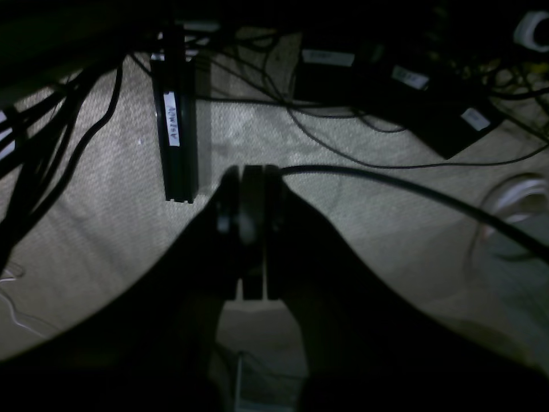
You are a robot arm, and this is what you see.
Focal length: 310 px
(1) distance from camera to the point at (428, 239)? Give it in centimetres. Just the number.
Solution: 78.7
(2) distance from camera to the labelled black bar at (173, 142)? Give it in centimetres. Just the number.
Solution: 60.0
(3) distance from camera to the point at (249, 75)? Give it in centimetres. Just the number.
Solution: 56.2
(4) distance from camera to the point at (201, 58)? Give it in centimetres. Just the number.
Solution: 54.6
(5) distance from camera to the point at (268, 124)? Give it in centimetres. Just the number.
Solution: 61.9
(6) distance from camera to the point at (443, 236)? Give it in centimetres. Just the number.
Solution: 78.0
